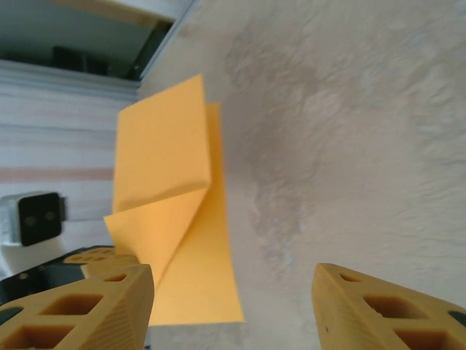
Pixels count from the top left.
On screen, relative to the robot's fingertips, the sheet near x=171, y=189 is higher.
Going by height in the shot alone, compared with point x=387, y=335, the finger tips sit higher.
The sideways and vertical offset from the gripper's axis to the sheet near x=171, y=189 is 4.9 cm to the left and 4.0 cm down.
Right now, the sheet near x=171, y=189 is 14.0 cm from the gripper tips.
